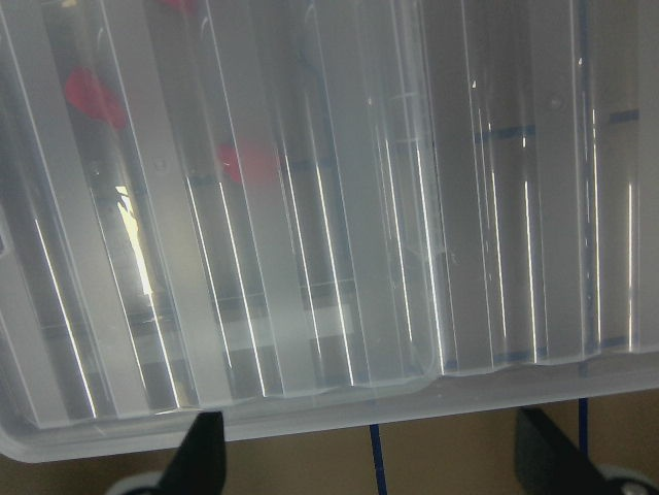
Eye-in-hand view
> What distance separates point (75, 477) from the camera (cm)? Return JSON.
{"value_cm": 55.8}
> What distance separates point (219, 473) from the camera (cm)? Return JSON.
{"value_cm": 14.0}
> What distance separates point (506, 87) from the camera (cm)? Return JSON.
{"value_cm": 46.0}
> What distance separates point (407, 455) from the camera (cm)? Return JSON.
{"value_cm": 55.5}
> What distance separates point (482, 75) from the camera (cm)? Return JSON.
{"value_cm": 45.7}
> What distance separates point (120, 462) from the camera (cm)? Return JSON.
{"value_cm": 55.3}
